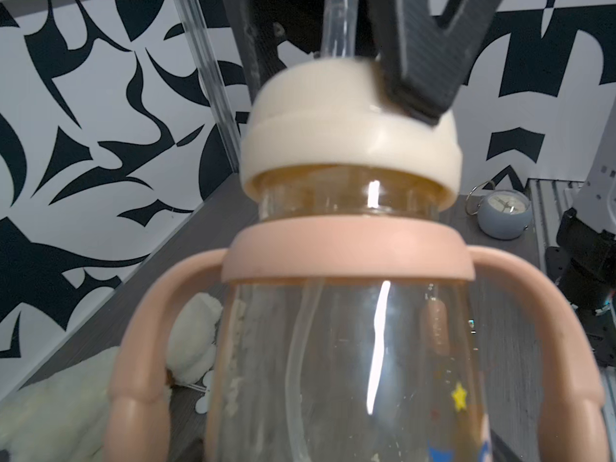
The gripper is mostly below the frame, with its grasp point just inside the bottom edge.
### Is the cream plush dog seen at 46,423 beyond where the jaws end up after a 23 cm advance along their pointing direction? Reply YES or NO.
NO.

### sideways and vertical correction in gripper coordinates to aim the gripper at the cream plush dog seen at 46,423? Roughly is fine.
27 cm left; 17 cm down.

